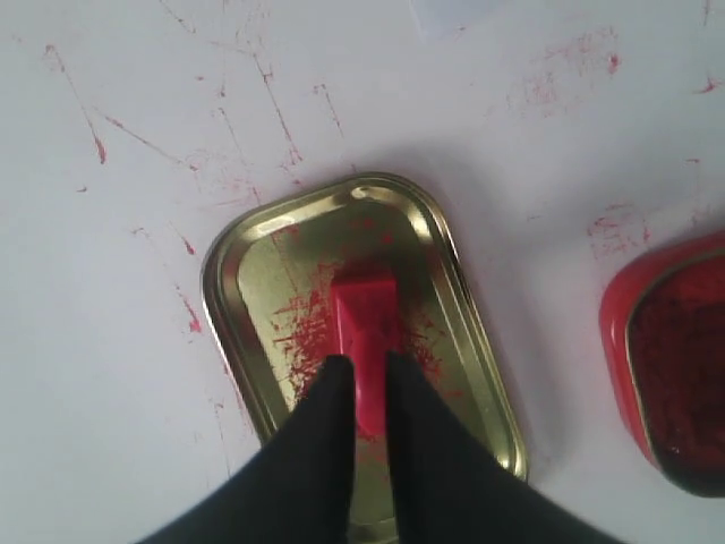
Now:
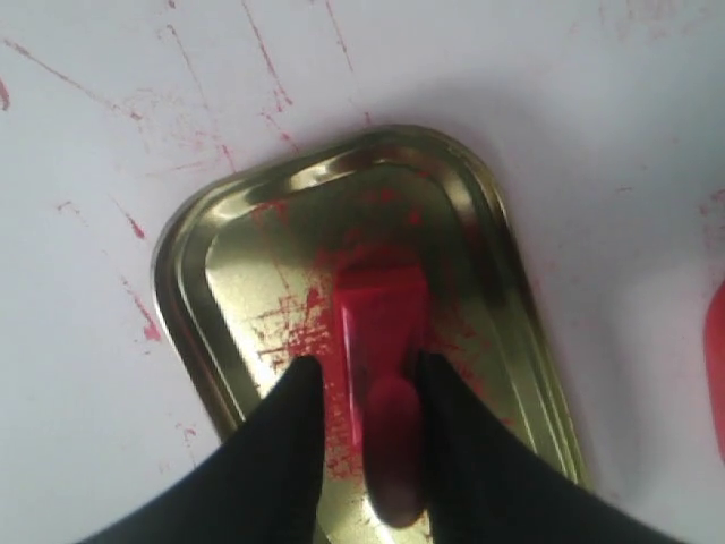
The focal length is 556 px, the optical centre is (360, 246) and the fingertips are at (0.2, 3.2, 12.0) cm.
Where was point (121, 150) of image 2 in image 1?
[181, 191]
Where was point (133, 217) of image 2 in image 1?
[187, 239]
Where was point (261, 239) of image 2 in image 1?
[278, 255]
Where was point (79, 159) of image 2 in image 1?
[151, 197]
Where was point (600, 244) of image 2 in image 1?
[519, 257]
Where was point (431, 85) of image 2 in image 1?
[397, 146]
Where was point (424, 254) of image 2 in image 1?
[394, 265]
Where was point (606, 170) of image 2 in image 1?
[520, 204]
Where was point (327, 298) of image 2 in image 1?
[325, 298]
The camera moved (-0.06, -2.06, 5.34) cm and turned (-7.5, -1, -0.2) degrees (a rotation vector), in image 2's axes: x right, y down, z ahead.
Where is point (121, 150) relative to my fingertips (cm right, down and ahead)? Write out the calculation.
Match in image 1: (181, 191)
Lens distortion: small
With the camera's turn undone = (181, 191) rotated by (7.5, 1, 0.2) degrees = (188, 116)
Parallax in x = 188 - 121 = 67 px
Pixels from centre = 188 - 360 = -172 px
Depth = (focal length * move right - pixels from centre * move ahead) / parallax = (556 * (-0.06) - (-172) * 5.34) / 67 = (-33.36 - (-918.48)) / 67 = 885.12 / 67 = 13.2 cm
Right of the camera = (x - centre x) * depth / focal length = (121 - 360) * 13.2 / 556 = -5.7 cm
Down from the camera = (y - centre y) * depth / focal length = (150 - 246) * 13.2 / 556 = -2.3 cm
From the fingertips = (right, down, depth) - fingertips = (-5.7, -2.3, 13.2) - (0.2, 3.2, 12.0) = (-5.9, -5.5, 1.2) cm
Between the fingers? no
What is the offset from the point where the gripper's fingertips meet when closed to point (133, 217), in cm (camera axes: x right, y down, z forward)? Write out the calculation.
Match in image 1: (187, 239)
Lens distortion: small
With the camera's turn undone = (187, 239) rotated by (7.5, 1, 0.2) degrees = (196, 165)
Parallax in x = 196 - 133 = 63 px
Pixels from centre = 196 - 360 = -164 px
Depth = (focal length * move right - pixels from centre * move ahead) / parallax = (556 * (-0.06) - (-164) * 5.34) / 63 = (-33.36 - (-875.76)) / 63 = 842.4 / 63 = 13.4 cm
Right of the camera = (x - centre x) * depth / focal length = (133 - 360) * 13.4 / 556 = -5.5 cm
Down from the camera = (y - centre y) * depth / focal length = (217 - 246) * 13.4 / 556 = -0.7 cm
From the fingertips = (right, down, depth) - fingertips = (-5.5, -0.7, 13.4) - (0.2, 3.2, 12.0) = (-5.7, -3.9, 1.4) cm
Between the fingers? no
